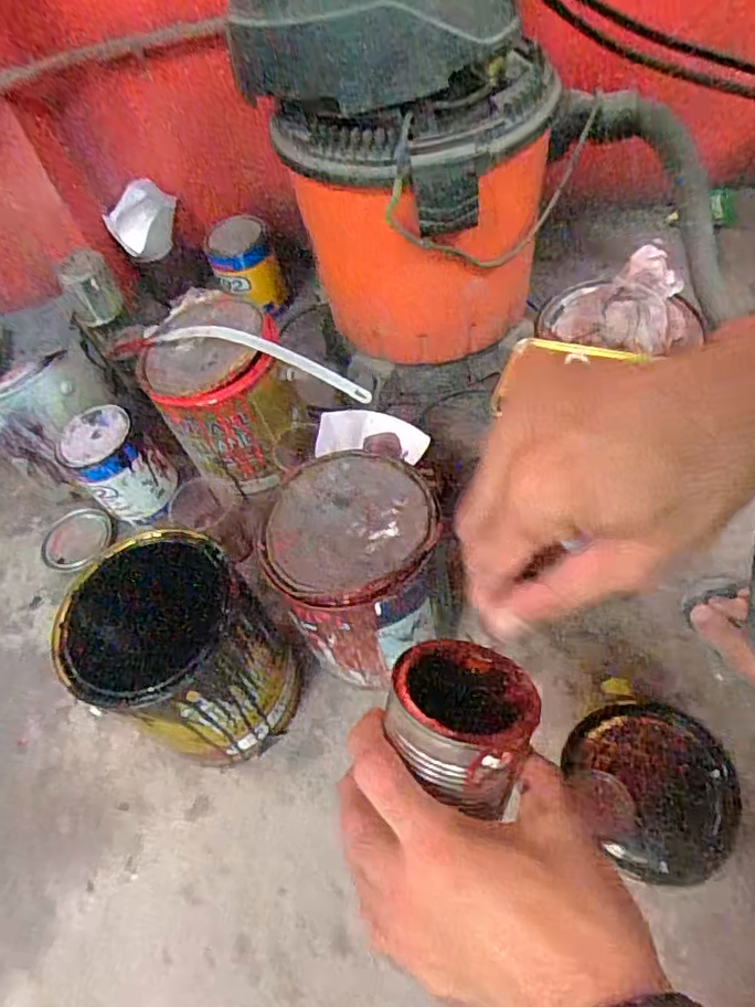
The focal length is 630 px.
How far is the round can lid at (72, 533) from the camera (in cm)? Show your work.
Endpoints: (46, 566), (106, 512)
Real span ≈ 10.6 cm
Span in pixels = √((106 − 46)² + (566 − 512)²) = 81 px
Depth = focal length × real span / span in pixels = 630 × 10.6 / 81 = 82.4 cm
